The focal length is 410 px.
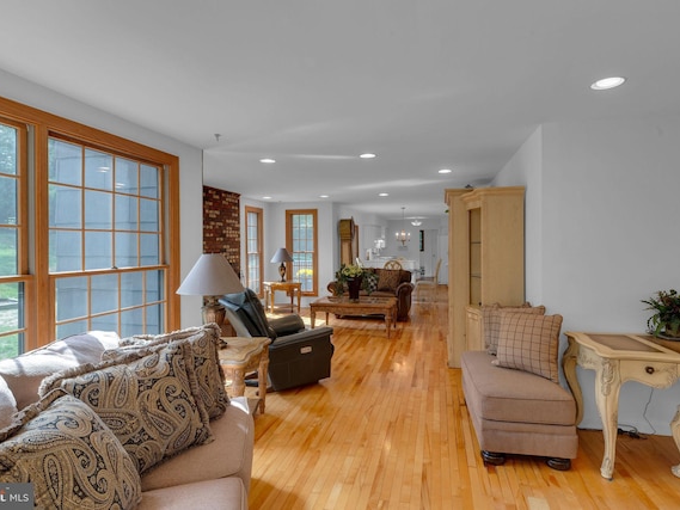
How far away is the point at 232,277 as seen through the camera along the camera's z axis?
9.85 feet

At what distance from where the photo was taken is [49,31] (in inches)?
69.8

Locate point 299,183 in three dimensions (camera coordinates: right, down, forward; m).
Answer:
(-0.62, -1.09, 6.16)

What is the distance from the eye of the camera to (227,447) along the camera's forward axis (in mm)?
1791

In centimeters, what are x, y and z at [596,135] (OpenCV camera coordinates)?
(195, -91, 312)

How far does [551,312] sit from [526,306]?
29 cm

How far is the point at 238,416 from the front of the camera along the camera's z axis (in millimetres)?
2087

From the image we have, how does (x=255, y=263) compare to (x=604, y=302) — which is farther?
(x=255, y=263)

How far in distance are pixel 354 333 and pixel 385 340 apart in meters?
0.66

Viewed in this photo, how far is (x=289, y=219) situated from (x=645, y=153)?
6.90 metres

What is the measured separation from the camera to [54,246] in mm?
2583

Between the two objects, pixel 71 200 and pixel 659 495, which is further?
pixel 71 200

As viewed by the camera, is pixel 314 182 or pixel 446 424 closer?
pixel 446 424

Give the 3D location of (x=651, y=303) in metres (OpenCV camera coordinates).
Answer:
(2.23, 0.35, 2.93)

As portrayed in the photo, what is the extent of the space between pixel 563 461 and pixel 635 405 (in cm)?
102

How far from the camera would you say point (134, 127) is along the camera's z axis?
3.13 metres

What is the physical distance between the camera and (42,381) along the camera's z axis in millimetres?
1549

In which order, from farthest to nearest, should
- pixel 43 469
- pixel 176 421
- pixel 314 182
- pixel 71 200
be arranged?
pixel 314 182 > pixel 71 200 > pixel 176 421 > pixel 43 469

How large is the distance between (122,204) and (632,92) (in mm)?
3636

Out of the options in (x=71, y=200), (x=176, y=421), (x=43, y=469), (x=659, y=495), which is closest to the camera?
(x=43, y=469)

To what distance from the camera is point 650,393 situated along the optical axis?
10.0 ft

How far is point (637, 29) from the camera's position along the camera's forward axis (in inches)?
70.8

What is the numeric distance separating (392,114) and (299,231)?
6322mm
